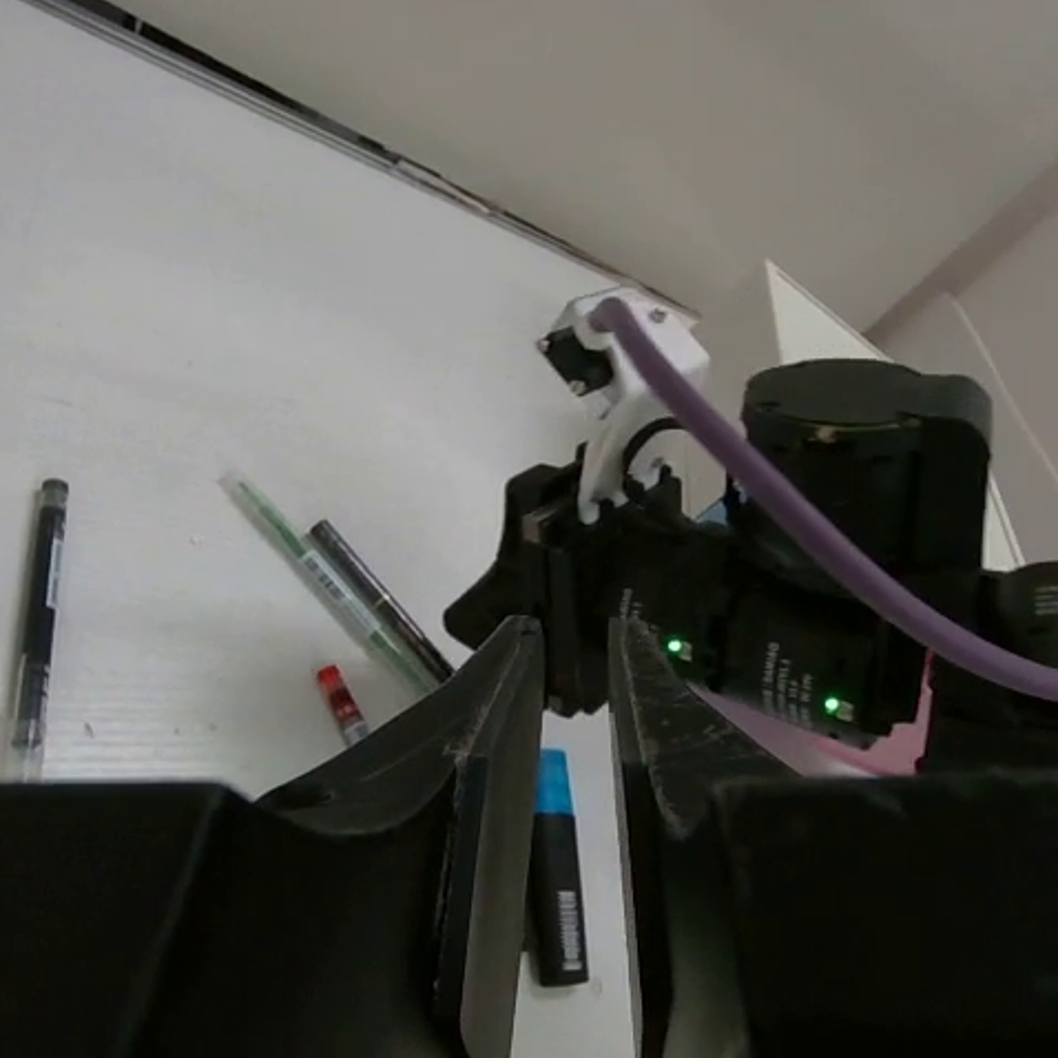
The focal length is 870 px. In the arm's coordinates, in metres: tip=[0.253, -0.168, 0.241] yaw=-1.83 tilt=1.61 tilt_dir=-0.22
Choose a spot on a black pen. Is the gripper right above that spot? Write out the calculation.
Black pen: at (43, 576)
Going straight down, the gripper lands at: (161, 957)
Offset right in the picture ≈ -0.084 m
Offset up in the picture ≈ 0.114 m
Picture right, in the arm's axes = (cos(yaw), sin(yaw)) = (cos(-1.83), sin(-1.83)) = (-0.256, -0.967)
Picture up, in the arm's axes = (-sin(yaw), cos(yaw)) = (0.967, -0.256)
Move = offset right · picture right + offset up · picture up = -0.084 · (-0.256, -0.967) + 0.114 · (0.967, -0.256) = (0.132, 0.052) m
Goal = tip + move = (0.253, -0.168) + (0.132, 0.052) = (0.385, -0.116) m
Length of the move = √(0.132² + 0.052²) = 0.142 m
Lined up (within 0.02 m)? 0.142 ≥ 0.02, so no
